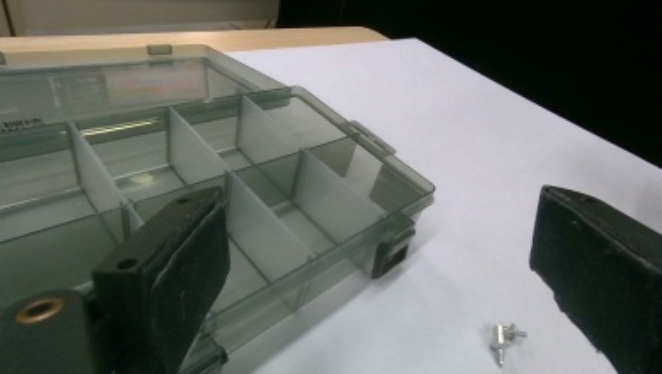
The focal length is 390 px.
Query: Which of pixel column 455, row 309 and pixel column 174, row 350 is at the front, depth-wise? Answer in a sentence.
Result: Between pixel column 455, row 309 and pixel column 174, row 350, the one more in the foreground is pixel column 174, row 350.
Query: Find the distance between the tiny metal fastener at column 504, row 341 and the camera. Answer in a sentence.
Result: The tiny metal fastener at column 504, row 341 sits 19.8 centimeters from the camera.
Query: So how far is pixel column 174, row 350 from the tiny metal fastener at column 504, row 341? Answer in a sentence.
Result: Pixel column 174, row 350 and the tiny metal fastener at column 504, row 341 sit about 18.2 centimeters from each other.
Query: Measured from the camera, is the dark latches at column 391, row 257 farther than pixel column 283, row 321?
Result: yep
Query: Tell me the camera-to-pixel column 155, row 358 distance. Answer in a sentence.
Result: In camera coordinates, pixel column 155, row 358 has a depth of 6.5 centimeters.
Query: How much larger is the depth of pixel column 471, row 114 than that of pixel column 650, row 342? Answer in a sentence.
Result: Depth-wise, pixel column 471, row 114 exceeds pixel column 650, row 342 by 36.4 centimeters.
